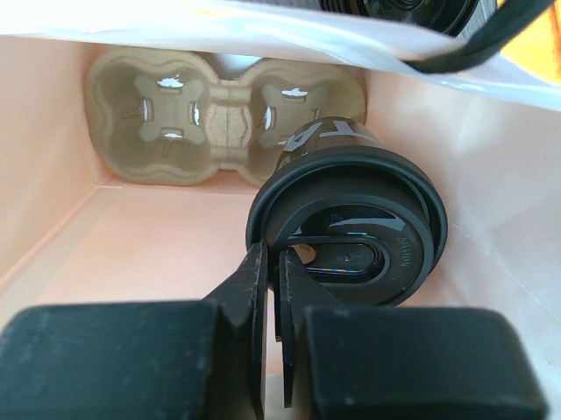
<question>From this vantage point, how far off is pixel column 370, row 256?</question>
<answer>5.7 inches</answer>
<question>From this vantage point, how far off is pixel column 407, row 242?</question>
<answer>5.3 inches</answer>
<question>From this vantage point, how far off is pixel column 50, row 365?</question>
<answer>1.2 inches</answer>
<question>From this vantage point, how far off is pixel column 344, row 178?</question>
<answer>5.2 inches</answer>
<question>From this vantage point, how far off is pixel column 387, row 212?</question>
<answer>5.1 inches</answer>
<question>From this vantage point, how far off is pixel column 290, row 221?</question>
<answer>5.1 inches</answer>
